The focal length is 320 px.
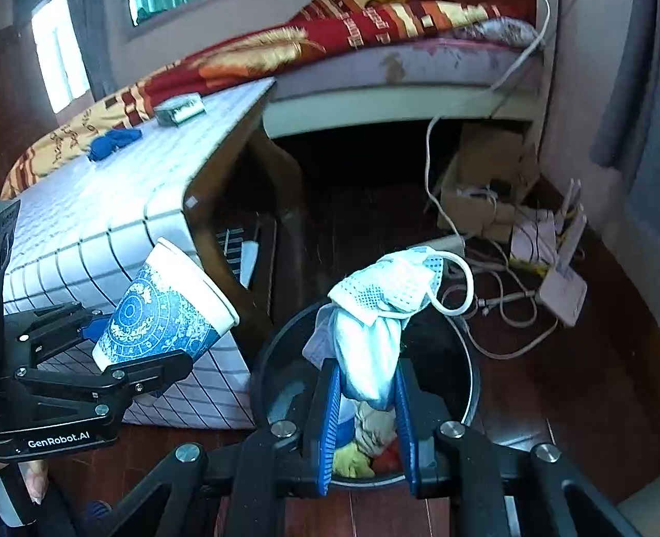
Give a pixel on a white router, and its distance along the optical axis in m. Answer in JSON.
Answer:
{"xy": [562, 287], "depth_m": 0.549}

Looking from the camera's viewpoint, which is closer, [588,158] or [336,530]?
[336,530]

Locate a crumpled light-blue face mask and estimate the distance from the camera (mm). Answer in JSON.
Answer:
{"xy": [382, 323], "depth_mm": 112}

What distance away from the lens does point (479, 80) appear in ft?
2.10

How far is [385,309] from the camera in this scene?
0.369 feet

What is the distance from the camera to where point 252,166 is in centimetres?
70.8

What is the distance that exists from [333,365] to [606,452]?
605mm

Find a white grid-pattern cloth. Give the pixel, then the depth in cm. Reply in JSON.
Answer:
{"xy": [103, 225], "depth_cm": 23.4}

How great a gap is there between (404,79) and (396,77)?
22mm

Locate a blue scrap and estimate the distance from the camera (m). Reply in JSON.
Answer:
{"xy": [113, 142], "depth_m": 0.455}

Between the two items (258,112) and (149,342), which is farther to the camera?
(258,112)

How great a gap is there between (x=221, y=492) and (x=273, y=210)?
0.78 metres

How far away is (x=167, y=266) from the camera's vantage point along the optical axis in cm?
16.1

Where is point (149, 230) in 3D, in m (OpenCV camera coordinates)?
(-0.148, -0.032, 0.228)

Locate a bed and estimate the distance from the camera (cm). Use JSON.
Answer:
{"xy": [361, 34], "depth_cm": 57.2}

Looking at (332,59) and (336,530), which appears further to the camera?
(332,59)

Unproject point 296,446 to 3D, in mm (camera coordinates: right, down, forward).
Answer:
(-10, 46, 73)

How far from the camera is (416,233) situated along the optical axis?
0.80m

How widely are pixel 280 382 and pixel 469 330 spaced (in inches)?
15.54

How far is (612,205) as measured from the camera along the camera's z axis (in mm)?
515

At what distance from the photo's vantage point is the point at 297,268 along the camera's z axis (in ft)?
2.19

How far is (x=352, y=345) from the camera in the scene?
0.11 metres

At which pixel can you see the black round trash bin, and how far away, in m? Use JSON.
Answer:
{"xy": [469, 375], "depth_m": 0.278}
